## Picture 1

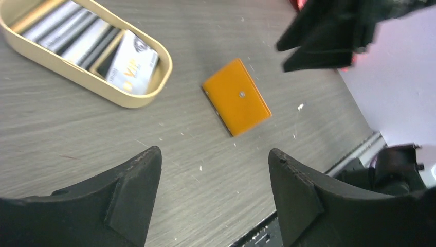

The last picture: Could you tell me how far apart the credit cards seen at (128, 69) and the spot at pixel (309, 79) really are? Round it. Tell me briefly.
44 centimeters or so.
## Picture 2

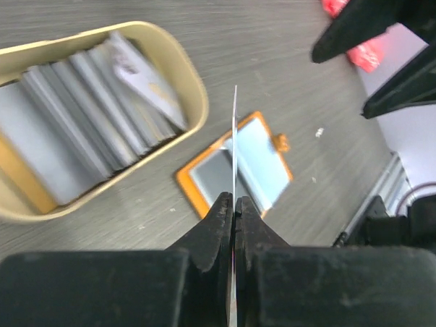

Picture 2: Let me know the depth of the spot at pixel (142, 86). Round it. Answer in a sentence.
It's 24 centimeters away.
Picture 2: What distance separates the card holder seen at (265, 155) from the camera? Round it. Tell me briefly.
Around 38 centimeters.
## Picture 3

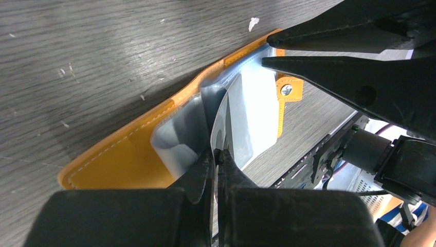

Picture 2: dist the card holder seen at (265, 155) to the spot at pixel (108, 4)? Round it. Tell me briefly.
About 23 centimeters apart.
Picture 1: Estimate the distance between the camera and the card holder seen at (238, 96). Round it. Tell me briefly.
Approximately 35 centimeters.
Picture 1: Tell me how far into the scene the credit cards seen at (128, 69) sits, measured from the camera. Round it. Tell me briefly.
Roughly 28 centimeters.
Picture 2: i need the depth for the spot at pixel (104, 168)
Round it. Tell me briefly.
Looks like 22 centimeters.
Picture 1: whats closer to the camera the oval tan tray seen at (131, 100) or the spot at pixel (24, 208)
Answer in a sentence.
The spot at pixel (24, 208) is closest.
